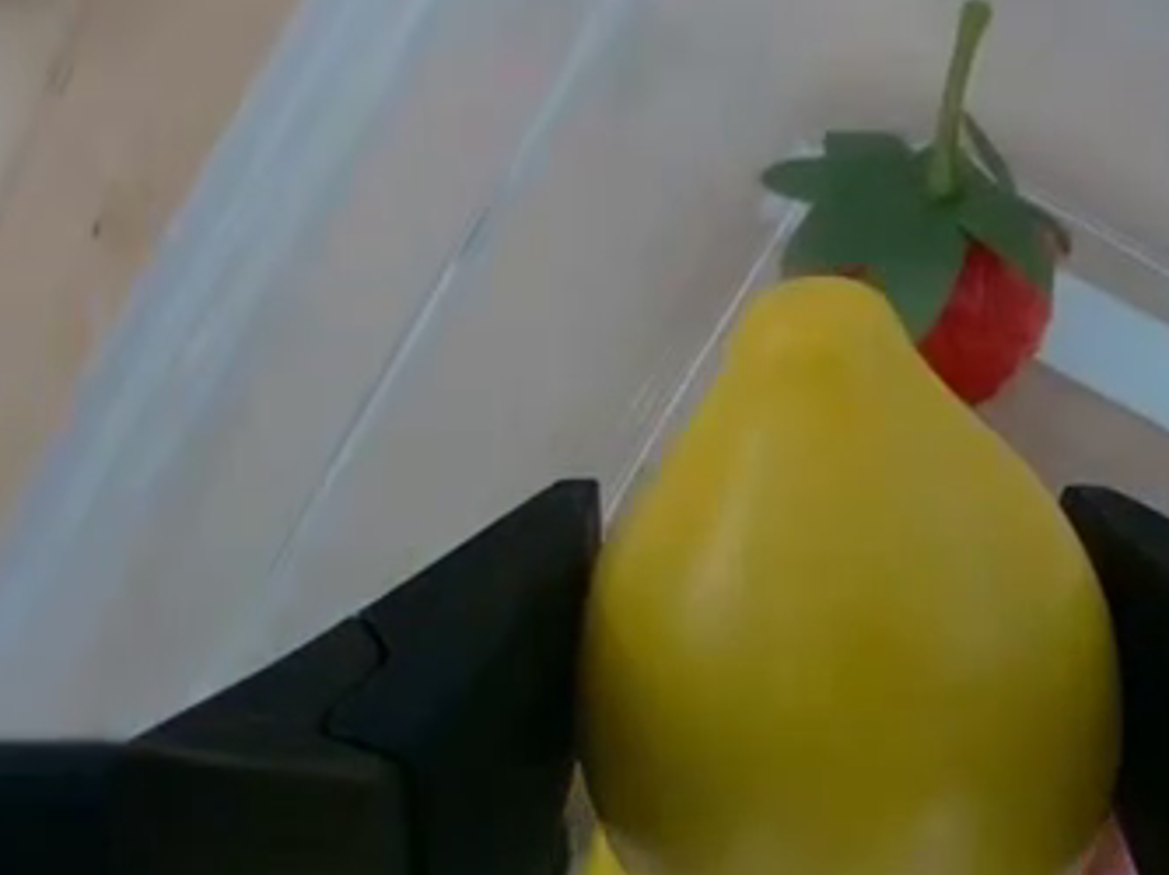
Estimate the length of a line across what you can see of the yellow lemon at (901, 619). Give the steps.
Physical size: about 3.9 cm
Endpoints: (586, 619), (1107, 619)
Size in pixels = 1107 - 586 = 521 px
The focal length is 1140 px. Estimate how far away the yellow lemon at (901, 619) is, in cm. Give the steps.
Distance = focal length * physical size / size in pixels = 1140 * 3.9 / 521 = 8.5 cm
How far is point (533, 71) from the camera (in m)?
0.158
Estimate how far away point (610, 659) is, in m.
0.085
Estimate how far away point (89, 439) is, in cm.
16.1
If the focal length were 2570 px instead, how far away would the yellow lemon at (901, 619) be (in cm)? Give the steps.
Distance = focal length * physical size / size in pixels = 2570 * 3.9 / 521 = 19.2 cm
